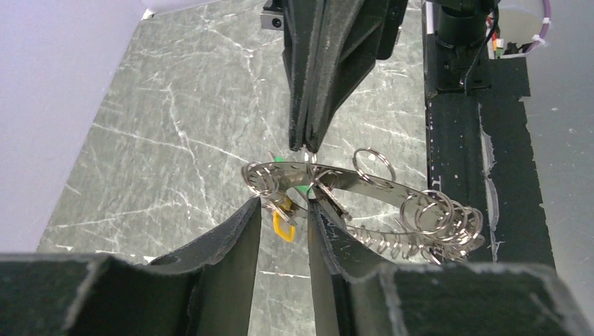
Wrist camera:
**Question:** How far would I have to move to get from the surface at [571, 274] to the surface at [352, 76] in a straight line, in centimetres?
**Answer:** 33.0 centimeters

**Question:** whats closer to the camera the surface at [352, 76] or the surface at [571, 274]
**Answer:** the surface at [352, 76]

**Question:** How much distance separates the camera from the surface at [577, 179], in centimetres?
**Answer:** 33.5 centimeters

